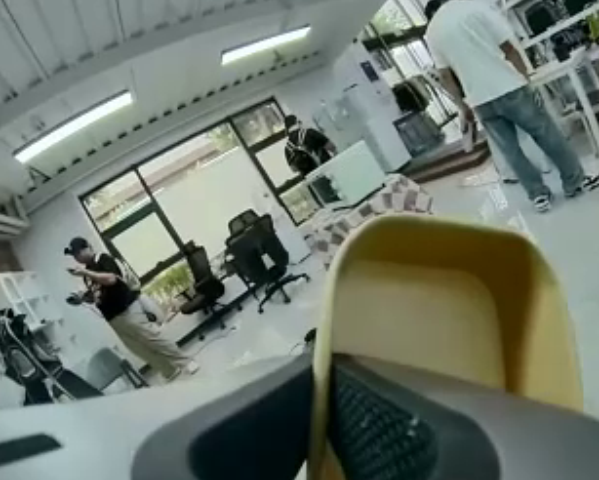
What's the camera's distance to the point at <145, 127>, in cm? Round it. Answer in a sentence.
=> Relative to the camera, the point at <145, 127> sits at a depth of 375 cm.
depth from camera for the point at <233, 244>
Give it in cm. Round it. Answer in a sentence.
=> Looking through the camera, the point at <233, 244> is about 292 cm away.
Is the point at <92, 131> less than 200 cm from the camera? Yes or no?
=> no
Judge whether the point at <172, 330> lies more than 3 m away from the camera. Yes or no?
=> yes
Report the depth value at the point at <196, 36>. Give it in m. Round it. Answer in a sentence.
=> The camera sees the point at <196, 36> at a depth of 2.30 m.
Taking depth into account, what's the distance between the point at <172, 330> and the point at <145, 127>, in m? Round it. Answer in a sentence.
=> In the real scene, the point at <172, 330> and the point at <145, 127> are separated by 2.85 m, point to point.
